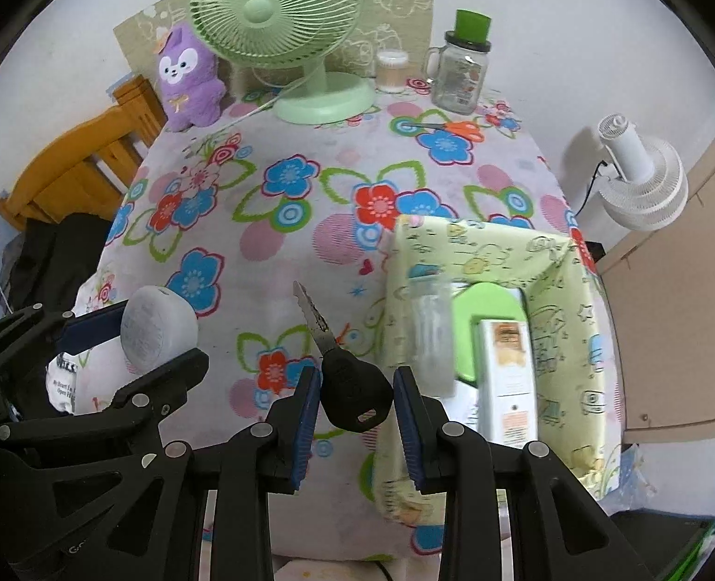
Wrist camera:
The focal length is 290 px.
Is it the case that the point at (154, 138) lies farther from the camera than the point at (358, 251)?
yes
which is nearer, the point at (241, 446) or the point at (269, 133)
the point at (241, 446)
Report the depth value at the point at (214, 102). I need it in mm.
388 mm
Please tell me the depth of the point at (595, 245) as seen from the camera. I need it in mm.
1043 mm
